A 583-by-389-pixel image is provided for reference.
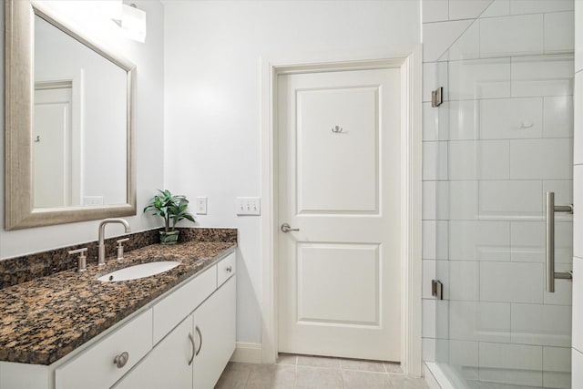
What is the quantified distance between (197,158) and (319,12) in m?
1.23

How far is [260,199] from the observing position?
184cm

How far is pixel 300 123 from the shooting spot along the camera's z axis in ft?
6.16

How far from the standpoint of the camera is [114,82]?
1524 millimetres

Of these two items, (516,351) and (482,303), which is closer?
(516,351)

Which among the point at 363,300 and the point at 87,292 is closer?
the point at 87,292

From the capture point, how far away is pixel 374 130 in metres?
1.81

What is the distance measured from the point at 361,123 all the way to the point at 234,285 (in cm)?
134

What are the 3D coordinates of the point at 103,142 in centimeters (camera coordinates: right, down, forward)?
(-96, -27, 144)

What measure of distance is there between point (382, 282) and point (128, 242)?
5.12ft

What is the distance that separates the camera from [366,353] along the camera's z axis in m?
1.85

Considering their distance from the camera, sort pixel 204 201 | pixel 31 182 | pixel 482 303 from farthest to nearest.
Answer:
pixel 204 201 > pixel 482 303 > pixel 31 182

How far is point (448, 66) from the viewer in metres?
1.58

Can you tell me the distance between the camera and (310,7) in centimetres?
178

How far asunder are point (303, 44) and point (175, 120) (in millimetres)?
998

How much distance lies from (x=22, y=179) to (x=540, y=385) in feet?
6.53

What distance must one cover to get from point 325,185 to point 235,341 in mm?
1187

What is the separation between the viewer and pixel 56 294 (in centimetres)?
90

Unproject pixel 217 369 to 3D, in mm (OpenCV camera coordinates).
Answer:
(-395, 930, 1491)

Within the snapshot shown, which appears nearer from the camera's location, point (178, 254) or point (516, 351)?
point (516, 351)

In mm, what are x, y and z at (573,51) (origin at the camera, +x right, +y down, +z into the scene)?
(850, -431, 846)

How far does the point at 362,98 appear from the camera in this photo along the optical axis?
1814 mm

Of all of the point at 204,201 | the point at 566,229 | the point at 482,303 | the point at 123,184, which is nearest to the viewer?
the point at 566,229
